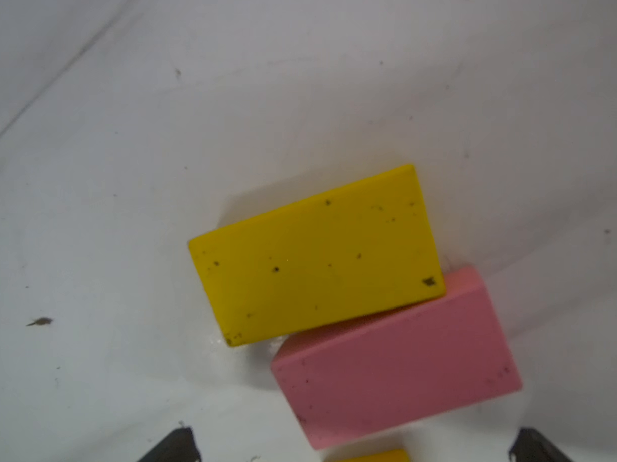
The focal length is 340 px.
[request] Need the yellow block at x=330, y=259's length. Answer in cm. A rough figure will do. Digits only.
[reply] 6
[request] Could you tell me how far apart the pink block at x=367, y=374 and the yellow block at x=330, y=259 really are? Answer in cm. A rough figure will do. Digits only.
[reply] 3
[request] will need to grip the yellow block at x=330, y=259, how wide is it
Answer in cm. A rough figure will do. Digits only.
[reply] 3
